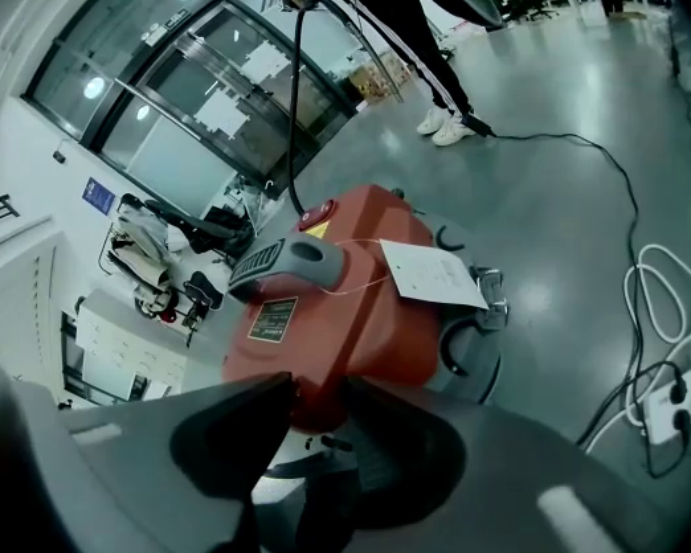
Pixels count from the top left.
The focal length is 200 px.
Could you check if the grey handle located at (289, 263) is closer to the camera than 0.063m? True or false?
False.
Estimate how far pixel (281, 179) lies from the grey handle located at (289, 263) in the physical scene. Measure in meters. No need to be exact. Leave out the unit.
2.8
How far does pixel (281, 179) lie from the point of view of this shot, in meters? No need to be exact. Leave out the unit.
2.4
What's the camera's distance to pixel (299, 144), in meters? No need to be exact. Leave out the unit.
2.3
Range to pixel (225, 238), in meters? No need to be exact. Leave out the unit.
2.1
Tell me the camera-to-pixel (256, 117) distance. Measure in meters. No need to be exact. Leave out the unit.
1.9
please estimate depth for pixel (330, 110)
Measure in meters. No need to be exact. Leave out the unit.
2.2
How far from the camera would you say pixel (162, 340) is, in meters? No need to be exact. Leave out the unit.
2.1
